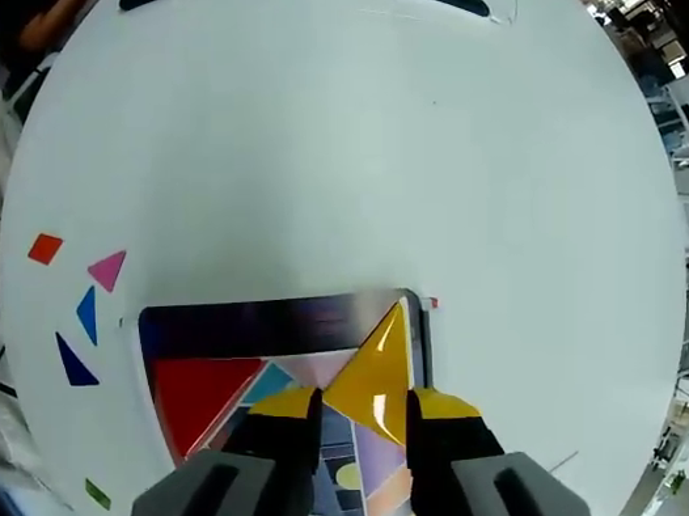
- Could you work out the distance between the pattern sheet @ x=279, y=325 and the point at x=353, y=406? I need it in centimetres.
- 5.4 centimetres
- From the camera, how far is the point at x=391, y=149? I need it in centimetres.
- 15.7 centimetres
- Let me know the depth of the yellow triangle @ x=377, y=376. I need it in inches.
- 5.0 inches
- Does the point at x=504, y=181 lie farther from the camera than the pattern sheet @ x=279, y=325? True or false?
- True
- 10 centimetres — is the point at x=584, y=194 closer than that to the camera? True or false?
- False
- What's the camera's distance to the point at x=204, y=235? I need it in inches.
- 5.5 inches
